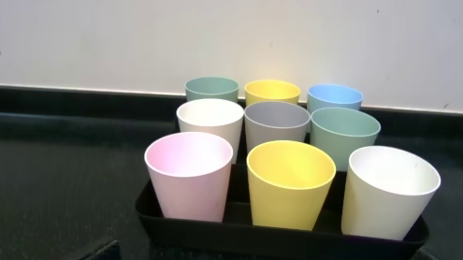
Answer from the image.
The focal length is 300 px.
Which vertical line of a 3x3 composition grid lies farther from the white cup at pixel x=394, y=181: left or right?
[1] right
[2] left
[2] left
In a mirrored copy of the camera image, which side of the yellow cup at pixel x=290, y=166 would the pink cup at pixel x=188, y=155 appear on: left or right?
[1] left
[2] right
[2] right
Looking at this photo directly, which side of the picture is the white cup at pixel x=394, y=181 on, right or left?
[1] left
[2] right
[2] right
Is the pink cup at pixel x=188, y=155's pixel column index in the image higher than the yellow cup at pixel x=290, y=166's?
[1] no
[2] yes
[1] no
